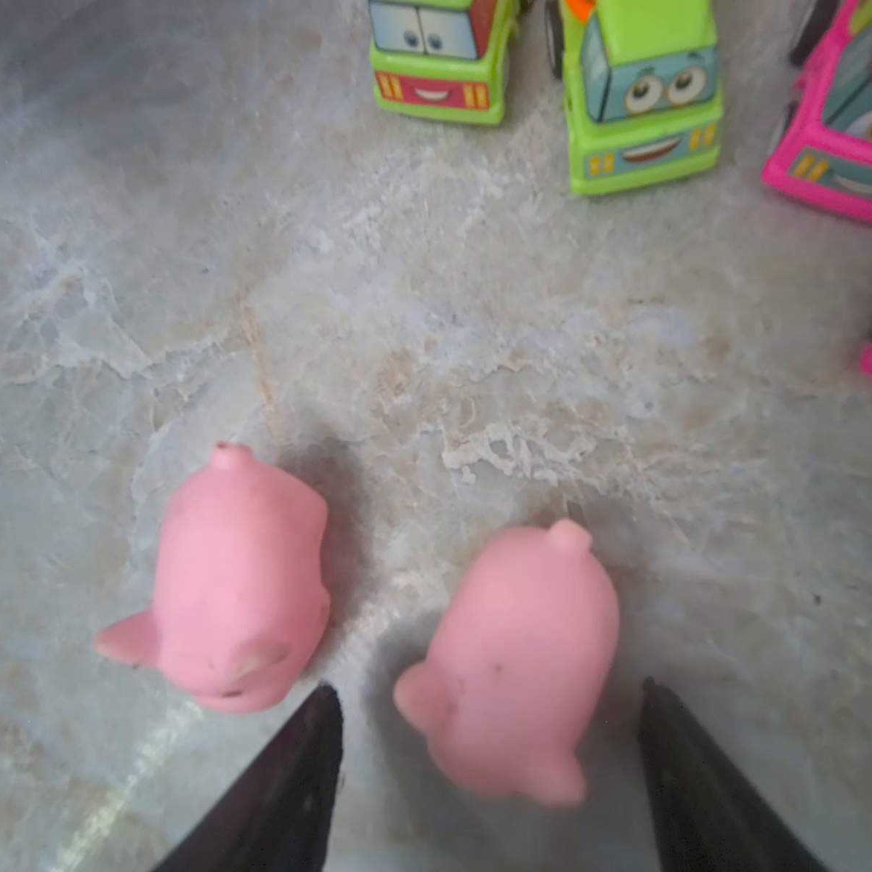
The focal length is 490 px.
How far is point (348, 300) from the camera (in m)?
0.12
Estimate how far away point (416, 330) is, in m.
0.11
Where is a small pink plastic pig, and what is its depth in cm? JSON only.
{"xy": [229, 631], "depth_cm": 8.8}
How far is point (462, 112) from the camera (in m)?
0.11
